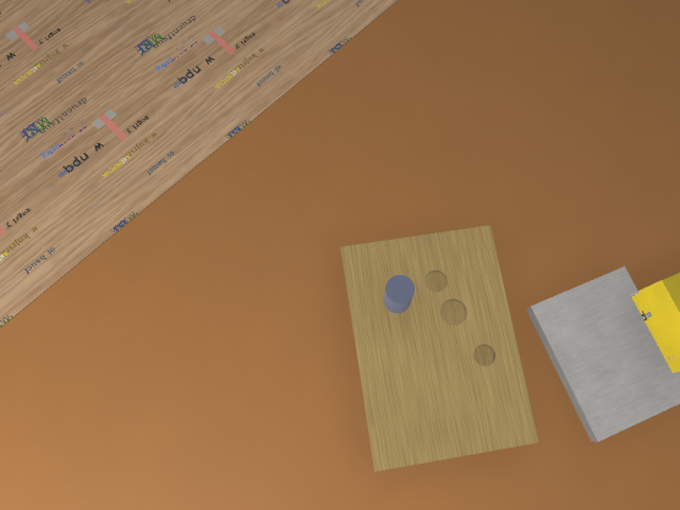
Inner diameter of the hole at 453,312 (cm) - 2.4 cm
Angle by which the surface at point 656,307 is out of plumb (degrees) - 11°
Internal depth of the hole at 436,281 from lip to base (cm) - 0.5 cm
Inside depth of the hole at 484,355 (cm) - 0.8 cm
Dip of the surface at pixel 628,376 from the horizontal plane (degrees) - 0°
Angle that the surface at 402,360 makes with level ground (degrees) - 0°
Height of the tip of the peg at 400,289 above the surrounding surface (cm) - 4.0 cm
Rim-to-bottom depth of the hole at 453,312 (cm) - 0.6 cm
